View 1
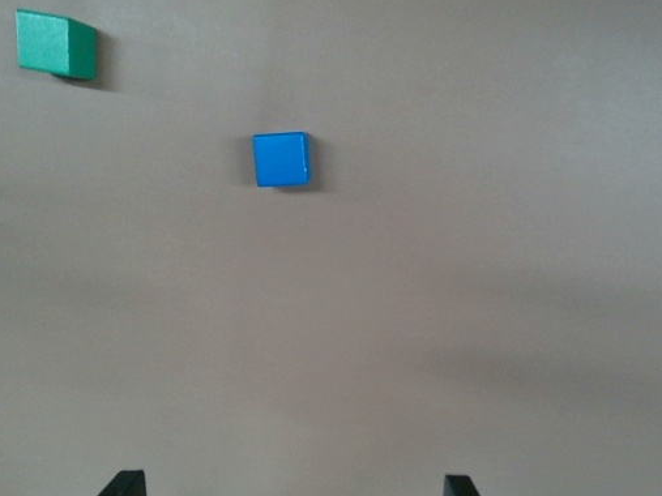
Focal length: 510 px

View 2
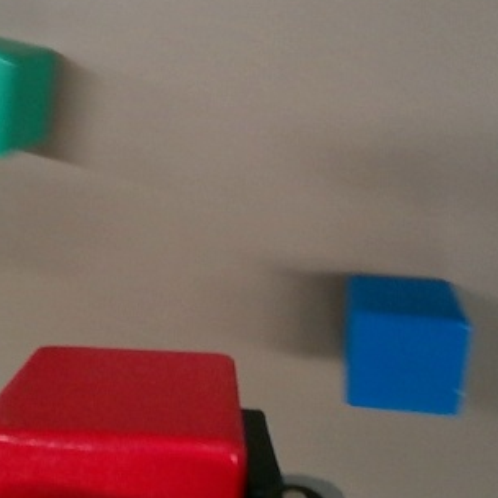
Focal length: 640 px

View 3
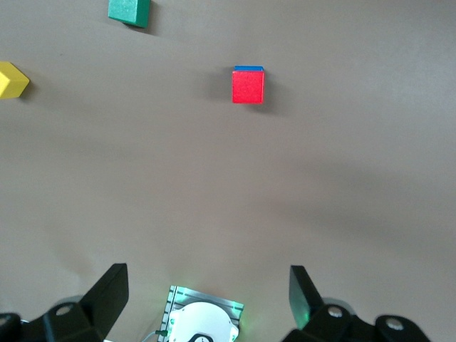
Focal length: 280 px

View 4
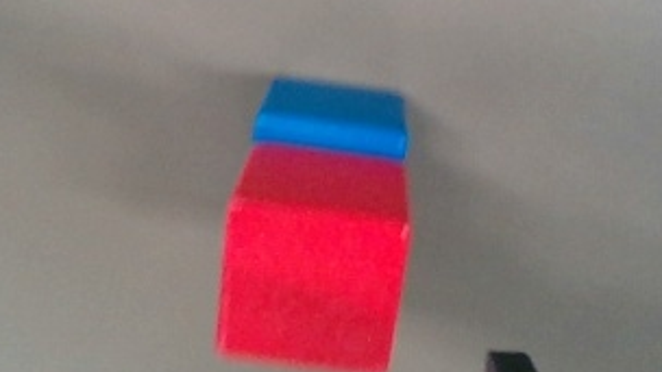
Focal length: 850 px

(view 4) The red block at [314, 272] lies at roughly 231 millimetres from the camera.
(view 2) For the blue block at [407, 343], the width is 55 millimetres.
